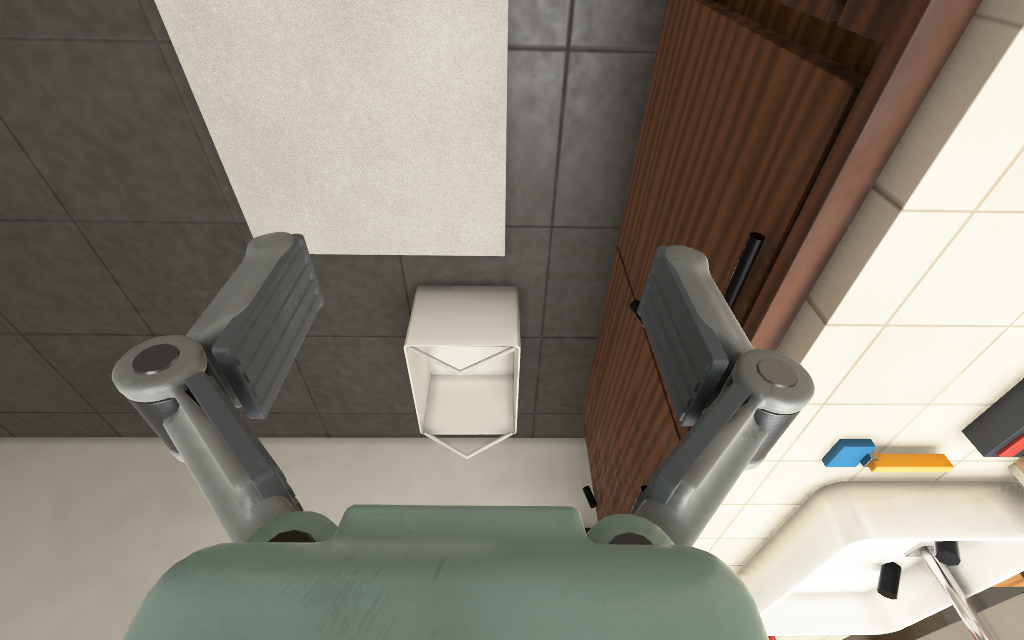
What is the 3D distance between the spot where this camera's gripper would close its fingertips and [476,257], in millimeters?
1439

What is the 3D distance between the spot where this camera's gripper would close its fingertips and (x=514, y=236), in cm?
139.1

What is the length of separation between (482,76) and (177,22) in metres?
0.71

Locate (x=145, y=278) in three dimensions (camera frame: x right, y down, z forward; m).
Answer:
(-1.268, -0.144, 1.598)

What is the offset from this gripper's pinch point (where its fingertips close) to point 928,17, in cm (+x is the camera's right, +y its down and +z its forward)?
(34.8, -23.3, 24.1)

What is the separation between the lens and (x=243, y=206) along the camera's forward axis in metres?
1.39

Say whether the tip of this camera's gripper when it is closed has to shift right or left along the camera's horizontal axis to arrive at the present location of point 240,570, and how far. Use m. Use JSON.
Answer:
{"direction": "left", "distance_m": 0.021}

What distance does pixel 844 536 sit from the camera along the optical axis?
2.442 feet

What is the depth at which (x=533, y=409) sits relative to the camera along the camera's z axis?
2133 millimetres

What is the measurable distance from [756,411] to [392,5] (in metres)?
1.25

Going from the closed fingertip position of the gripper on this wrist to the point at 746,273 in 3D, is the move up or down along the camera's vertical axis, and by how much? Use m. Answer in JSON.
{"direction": "up", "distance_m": 0.049}

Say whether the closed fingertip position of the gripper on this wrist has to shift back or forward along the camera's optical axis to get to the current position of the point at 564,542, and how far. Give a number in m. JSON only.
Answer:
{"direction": "back", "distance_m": 0.077}

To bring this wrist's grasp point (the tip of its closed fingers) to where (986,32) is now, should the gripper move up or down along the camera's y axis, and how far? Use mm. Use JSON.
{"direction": "up", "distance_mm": 213}

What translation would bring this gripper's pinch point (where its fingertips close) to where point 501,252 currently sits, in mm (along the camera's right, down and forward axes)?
(-26, -208, 1380)

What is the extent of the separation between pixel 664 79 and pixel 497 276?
79.7cm

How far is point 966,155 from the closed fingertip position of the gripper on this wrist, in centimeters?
50.4

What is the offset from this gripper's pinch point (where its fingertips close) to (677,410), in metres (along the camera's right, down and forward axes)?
(0.049, 0.036, -0.023)

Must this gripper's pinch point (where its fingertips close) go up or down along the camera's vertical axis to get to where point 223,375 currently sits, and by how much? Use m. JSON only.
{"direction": "down", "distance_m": 0.026}

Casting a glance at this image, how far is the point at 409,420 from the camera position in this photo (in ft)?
7.15

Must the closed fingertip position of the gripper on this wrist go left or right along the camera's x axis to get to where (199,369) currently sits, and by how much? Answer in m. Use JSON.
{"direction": "left", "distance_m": 0.052}
